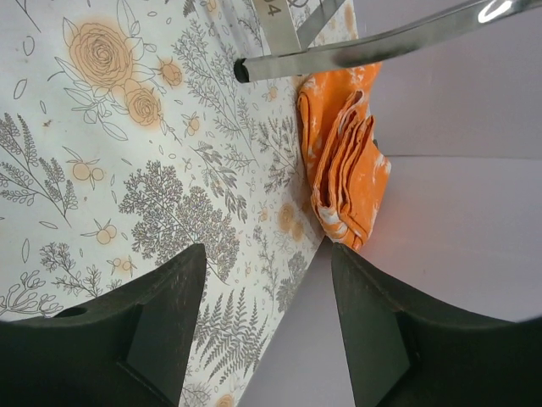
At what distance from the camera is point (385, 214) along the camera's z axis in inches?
24.07

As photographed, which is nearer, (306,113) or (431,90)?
(306,113)

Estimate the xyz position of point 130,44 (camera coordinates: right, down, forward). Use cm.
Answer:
(-9.9, -11.5, 23.3)

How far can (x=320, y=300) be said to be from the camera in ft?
1.69

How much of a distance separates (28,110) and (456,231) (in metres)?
0.57

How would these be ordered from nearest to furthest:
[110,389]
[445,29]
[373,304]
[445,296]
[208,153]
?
[110,389], [373,304], [445,29], [208,153], [445,296]

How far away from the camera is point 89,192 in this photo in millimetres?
220

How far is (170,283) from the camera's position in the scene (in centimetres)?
9.7

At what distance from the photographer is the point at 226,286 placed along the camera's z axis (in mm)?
351

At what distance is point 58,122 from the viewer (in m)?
0.20

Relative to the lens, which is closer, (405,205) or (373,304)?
(373,304)

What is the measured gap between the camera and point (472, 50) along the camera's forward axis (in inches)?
21.51

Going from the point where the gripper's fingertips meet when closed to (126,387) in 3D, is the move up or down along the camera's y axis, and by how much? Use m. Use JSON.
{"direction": "down", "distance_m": 0.019}

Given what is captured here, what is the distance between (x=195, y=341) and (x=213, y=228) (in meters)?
0.11

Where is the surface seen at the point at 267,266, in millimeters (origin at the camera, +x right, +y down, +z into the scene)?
(-5, 73, 412)

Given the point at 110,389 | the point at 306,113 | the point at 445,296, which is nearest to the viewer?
the point at 110,389

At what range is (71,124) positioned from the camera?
206 millimetres

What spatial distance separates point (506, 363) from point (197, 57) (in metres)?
0.30

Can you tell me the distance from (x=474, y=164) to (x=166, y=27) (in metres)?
0.61

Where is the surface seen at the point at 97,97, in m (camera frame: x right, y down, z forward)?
(-0.115, -0.072, 0.218)

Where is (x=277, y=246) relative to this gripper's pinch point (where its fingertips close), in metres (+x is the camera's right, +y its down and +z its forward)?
(0.009, 0.031, 0.279)

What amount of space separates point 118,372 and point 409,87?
69.2 cm

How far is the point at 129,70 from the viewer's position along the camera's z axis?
0.770 ft

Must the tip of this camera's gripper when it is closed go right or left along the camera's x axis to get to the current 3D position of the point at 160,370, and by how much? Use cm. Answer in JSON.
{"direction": "left", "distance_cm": 2.8}

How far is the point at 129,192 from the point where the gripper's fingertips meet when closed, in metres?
0.14

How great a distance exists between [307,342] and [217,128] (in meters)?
0.33

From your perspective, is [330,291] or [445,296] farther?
[330,291]
